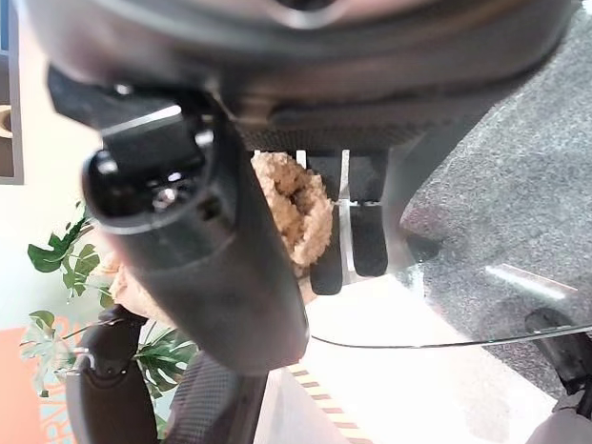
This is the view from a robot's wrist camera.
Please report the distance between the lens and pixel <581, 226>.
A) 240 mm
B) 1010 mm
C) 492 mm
C
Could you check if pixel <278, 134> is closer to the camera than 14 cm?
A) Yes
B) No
A
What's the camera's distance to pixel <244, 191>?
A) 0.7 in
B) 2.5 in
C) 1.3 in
B
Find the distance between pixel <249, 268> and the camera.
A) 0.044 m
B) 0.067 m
B
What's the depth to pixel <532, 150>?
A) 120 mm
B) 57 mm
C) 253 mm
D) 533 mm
D
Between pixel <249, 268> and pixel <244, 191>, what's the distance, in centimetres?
1.8 cm.
